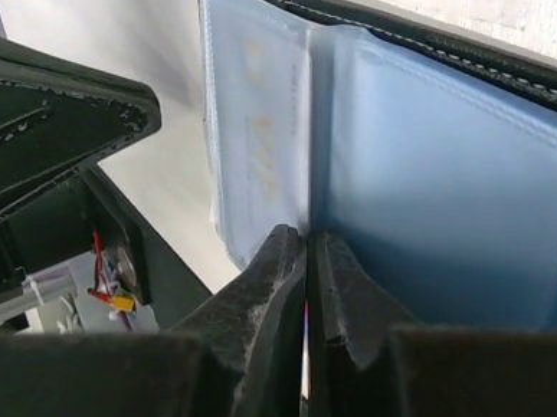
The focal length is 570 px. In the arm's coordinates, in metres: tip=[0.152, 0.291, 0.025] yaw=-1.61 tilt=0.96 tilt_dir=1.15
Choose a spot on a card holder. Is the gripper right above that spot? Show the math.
Card holder: pixel (498, 207)
Where the gripper would land: (354, 215)
Offset right in the image ≈ 0.048 m
Offset up in the image ≈ 0.033 m
Image right, in the arm's axes = (cos(yaw), sin(yaw)) = (cos(-1.61), sin(-1.61)) = (-0.039, -0.999)
Image up, in the arm's axes = (-sin(yaw), cos(yaw)) = (0.999, -0.039)
Move = offset right × image right + offset up × image up = 0.048 × (-0.039, -0.999) + 0.033 × (0.999, -0.039) = (0.031, -0.049) m
Goal = tip + move = (0.152, 0.291) + (0.031, -0.049) = (0.183, 0.242) m
Distance to move = √(0.031² + (-0.049)²) = 0.058 m
Lined up (within 0.02 m)? 0.058 ≥ 0.02, so no
